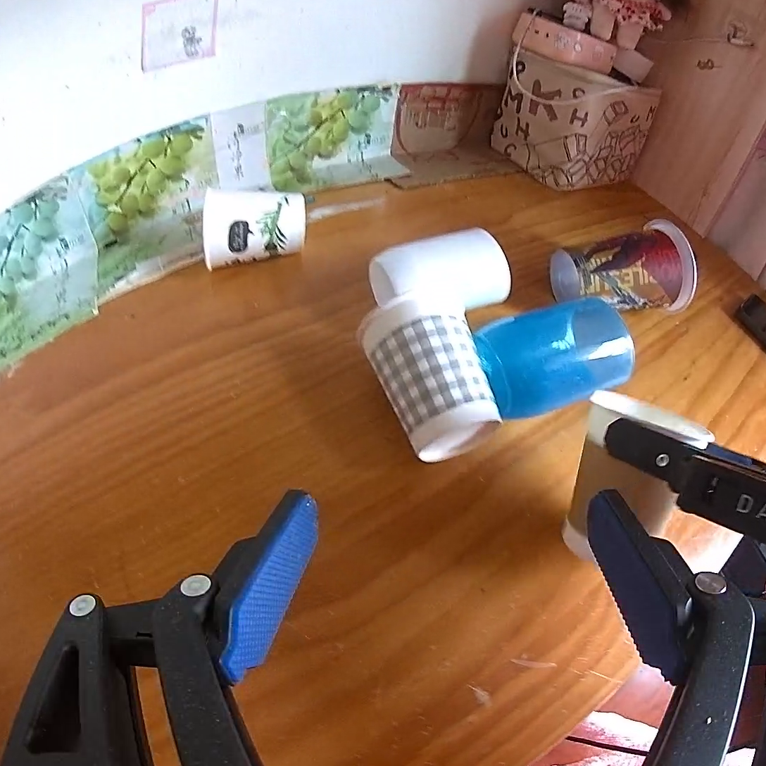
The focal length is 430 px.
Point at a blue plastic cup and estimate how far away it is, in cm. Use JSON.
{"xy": [553, 360], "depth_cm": 25.9}
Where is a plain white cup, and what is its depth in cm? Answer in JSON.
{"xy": [441, 268], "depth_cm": 28.7}
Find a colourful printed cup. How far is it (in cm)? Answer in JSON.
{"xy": [627, 268], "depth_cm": 31.7}
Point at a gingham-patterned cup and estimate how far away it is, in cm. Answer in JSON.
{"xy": [430, 381], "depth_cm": 22.7}
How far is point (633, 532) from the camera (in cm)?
8.9
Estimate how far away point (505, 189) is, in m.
0.47
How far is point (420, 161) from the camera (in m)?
0.48
